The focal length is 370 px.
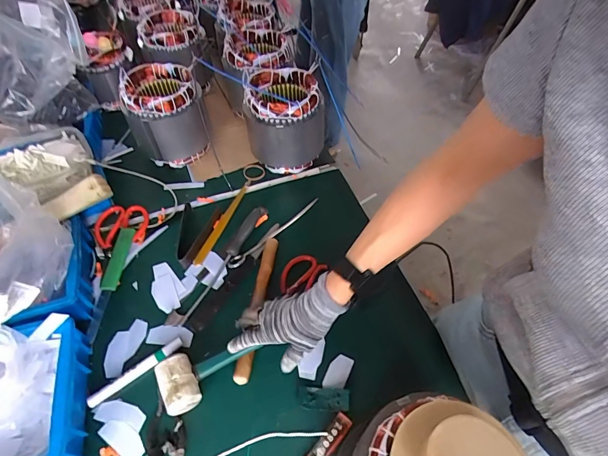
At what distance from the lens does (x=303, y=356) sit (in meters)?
0.49

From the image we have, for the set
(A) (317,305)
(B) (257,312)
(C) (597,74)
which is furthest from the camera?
(B) (257,312)

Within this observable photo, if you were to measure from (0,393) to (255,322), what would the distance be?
33.0 cm

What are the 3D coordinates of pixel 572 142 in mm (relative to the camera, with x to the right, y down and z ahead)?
(153, -49, 213)

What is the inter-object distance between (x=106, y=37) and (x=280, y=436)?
84.1cm

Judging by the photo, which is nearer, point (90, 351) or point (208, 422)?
point (208, 422)

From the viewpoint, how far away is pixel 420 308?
577mm

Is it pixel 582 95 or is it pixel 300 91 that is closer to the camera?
pixel 582 95

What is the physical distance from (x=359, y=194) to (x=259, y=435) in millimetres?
1547

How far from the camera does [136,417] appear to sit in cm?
51.7

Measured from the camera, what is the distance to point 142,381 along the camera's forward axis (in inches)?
21.21

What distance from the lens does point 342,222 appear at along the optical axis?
70.9cm

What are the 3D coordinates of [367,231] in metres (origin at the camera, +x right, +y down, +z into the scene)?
(0.079, 0.004, 0.466)

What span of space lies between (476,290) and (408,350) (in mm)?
948

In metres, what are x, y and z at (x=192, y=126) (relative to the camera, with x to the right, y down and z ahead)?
(-0.220, -0.200, 0.738)

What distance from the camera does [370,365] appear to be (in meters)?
0.56

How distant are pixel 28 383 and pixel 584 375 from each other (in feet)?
2.05

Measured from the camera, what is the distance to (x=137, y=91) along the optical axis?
0.73m

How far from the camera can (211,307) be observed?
1.992 ft

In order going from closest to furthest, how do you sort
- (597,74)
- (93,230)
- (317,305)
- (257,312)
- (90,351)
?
(597,74)
(317,305)
(257,312)
(90,351)
(93,230)

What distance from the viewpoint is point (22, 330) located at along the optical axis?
0.50m

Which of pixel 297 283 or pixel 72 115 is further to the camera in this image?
pixel 72 115

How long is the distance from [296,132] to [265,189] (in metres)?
0.14
